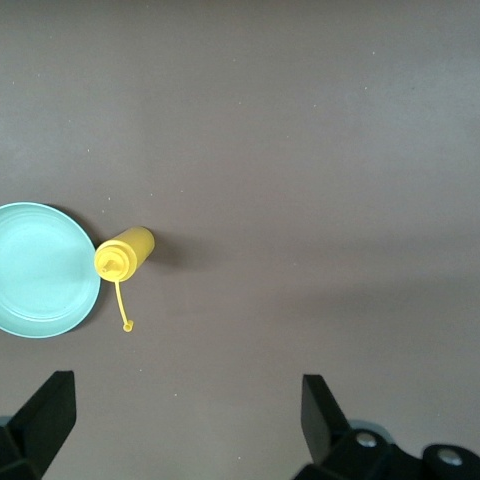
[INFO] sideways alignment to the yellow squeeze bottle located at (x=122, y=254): 89 mm to the left.
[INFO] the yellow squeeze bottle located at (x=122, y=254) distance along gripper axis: 258 mm.
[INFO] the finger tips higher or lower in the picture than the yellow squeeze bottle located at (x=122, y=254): Lower.
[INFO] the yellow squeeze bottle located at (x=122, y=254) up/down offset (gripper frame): 16 mm up.
